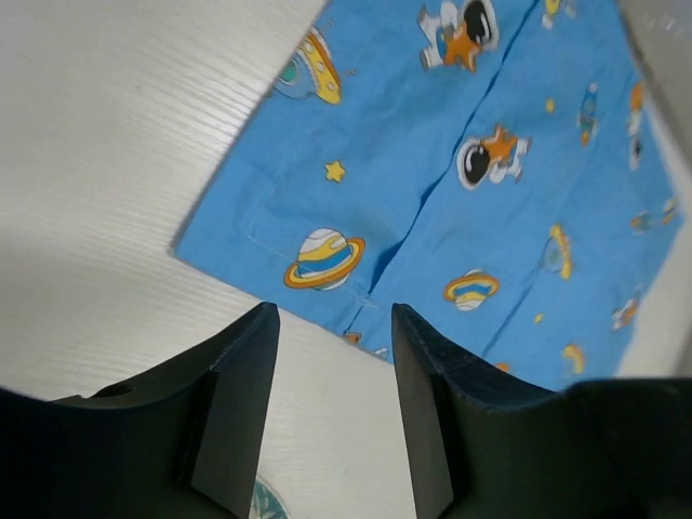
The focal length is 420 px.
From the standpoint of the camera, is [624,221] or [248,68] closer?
[248,68]

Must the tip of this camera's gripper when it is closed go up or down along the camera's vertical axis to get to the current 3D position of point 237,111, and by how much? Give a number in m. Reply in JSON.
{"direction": "up", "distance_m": 0.091}

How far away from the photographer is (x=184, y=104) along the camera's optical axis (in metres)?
0.192

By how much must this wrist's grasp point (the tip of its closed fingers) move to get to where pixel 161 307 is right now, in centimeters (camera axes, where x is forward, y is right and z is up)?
(5.9, -8.7, -0.5)

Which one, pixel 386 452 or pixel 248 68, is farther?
pixel 386 452

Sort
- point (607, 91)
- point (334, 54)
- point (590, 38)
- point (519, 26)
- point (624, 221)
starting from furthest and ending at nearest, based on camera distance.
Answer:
1. point (624, 221)
2. point (607, 91)
3. point (590, 38)
4. point (519, 26)
5. point (334, 54)

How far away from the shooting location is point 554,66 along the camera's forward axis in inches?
13.36

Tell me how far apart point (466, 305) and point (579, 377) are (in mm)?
271

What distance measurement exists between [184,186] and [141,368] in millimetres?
93

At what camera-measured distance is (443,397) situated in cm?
7.1

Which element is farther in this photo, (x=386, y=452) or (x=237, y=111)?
(x=386, y=452)

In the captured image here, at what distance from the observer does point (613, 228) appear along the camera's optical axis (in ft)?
1.544

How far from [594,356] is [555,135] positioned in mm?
306

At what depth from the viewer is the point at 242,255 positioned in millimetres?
226

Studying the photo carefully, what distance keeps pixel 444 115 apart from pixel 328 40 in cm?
9.8

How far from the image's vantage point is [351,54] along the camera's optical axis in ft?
0.766

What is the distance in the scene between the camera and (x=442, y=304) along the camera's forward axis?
330 mm

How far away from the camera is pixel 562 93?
355 mm

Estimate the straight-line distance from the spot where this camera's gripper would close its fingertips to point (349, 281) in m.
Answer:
0.122

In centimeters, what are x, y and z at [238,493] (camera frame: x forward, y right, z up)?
(9.7, -2.6, -5.3)

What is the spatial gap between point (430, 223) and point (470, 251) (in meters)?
0.054

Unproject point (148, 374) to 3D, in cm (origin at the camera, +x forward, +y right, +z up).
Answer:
(8.4, -4.0, -2.2)

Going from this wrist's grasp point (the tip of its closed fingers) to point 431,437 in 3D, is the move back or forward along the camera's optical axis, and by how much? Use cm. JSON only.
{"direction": "back", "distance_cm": 7.0}

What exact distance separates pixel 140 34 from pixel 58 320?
0.420ft

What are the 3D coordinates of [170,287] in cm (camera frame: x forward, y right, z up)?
(20.9, -8.9, -1.1)

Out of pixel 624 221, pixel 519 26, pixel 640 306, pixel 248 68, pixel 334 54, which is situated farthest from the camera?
pixel 640 306

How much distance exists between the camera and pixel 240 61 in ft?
0.659
